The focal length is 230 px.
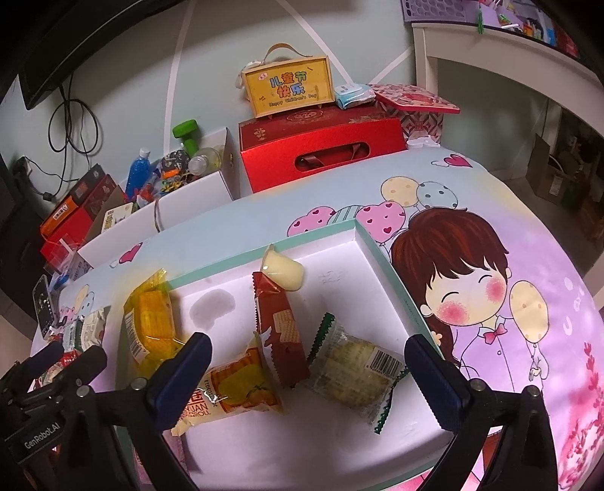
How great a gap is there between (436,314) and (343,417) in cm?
11.9

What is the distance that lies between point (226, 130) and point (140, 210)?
34.8cm

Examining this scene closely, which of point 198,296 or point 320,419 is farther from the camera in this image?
point 198,296

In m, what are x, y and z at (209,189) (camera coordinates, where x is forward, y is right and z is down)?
(0.367, -0.170, -0.135)

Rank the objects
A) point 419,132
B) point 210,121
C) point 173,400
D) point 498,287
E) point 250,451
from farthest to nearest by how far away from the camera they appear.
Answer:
point 210,121 > point 419,132 > point 498,287 > point 250,451 > point 173,400

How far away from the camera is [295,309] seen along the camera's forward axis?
0.217 metres

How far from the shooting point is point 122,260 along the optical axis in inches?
12.83

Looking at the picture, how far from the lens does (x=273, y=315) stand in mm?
167

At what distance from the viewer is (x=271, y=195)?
0.348m

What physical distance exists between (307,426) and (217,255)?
0.226 metres

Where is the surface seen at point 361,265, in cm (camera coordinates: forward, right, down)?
(23.5, 5.8, -0.1)

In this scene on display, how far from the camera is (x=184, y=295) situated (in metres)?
0.247

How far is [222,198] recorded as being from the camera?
0.386 m

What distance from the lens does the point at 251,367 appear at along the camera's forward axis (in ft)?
0.520

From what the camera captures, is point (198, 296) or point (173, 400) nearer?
point (173, 400)

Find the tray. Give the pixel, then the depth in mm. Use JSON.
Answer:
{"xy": [381, 260], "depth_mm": 207}

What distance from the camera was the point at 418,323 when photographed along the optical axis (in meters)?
0.164

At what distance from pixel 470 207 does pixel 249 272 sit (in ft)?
0.940
